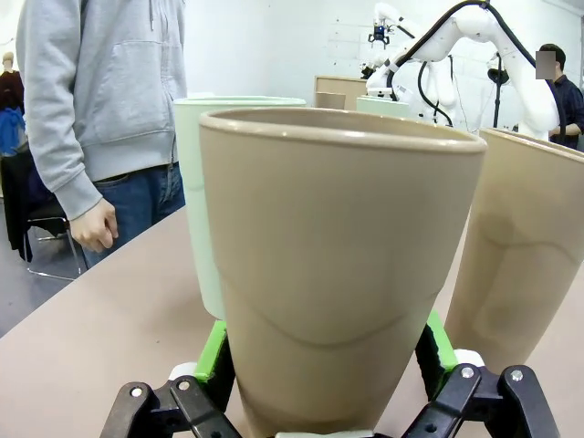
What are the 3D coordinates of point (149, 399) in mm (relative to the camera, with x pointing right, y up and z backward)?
(-41, -50, -80)

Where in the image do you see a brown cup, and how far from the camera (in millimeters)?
(337, 255), 63 millimeters

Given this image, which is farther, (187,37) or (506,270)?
(187,37)

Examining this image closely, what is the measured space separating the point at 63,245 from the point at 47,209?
1.767 ft

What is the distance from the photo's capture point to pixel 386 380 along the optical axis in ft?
0.292

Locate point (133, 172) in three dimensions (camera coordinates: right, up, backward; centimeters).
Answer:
(-32.5, 10.9, -61.9)

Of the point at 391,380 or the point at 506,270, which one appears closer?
the point at 391,380

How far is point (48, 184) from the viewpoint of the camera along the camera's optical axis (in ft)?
1.578

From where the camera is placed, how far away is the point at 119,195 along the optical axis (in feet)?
2.003

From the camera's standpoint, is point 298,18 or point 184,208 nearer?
point 184,208

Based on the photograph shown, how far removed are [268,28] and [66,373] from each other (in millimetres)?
3698

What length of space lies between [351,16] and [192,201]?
3.699 meters

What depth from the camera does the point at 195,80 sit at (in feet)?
6.705

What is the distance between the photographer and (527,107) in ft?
2.402

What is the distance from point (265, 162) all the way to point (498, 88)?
8.128 feet

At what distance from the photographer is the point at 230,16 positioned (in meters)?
2.305

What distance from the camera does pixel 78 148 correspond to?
506 millimetres

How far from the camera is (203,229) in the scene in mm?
219
